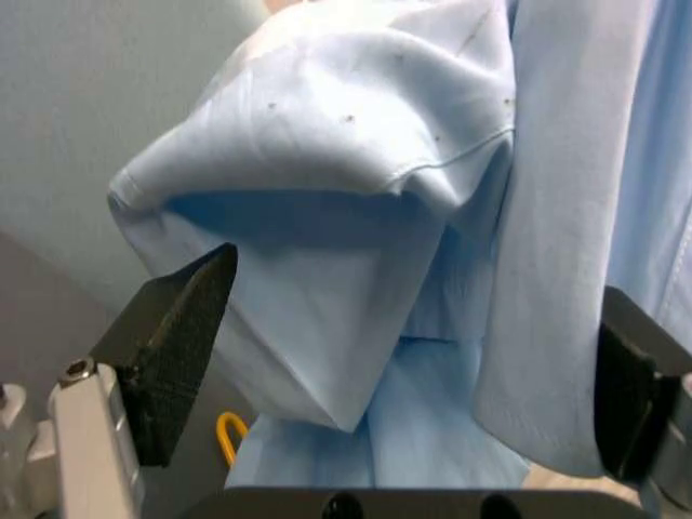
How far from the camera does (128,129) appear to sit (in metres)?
0.426

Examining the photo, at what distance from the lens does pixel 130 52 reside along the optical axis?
0.403 meters

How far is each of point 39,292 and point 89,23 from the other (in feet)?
0.766

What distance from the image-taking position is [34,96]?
0.385 meters

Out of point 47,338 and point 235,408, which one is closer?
point 47,338

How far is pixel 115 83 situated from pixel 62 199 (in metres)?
0.126

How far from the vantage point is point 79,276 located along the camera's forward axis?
1.497 feet

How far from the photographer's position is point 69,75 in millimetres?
390

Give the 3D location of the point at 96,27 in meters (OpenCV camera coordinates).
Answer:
(-0.272, -0.194, 0.385)

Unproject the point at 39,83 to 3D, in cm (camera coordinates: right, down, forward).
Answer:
(-33.3, -14.6, 38.3)

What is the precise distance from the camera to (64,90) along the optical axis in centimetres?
39.2

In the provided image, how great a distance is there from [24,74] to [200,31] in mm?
186

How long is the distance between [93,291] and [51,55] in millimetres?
218

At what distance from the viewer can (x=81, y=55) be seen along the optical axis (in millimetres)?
388

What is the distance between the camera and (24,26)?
14.34 inches

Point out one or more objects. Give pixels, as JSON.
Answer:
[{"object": "folded shirt", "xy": [357, 217]}]
